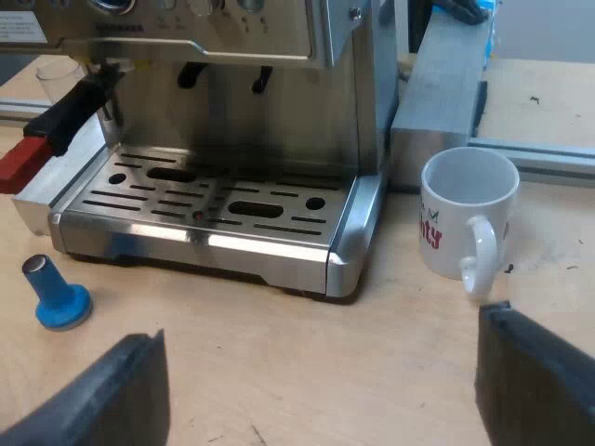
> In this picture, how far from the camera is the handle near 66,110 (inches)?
The handle near 66,110 sits about 17.5 inches away.
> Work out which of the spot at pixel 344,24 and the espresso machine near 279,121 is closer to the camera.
The spot at pixel 344,24 is nearer.
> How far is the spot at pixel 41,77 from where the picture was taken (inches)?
27.3 inches, roughly.
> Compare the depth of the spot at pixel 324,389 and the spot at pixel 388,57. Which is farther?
Farther: the spot at pixel 388,57
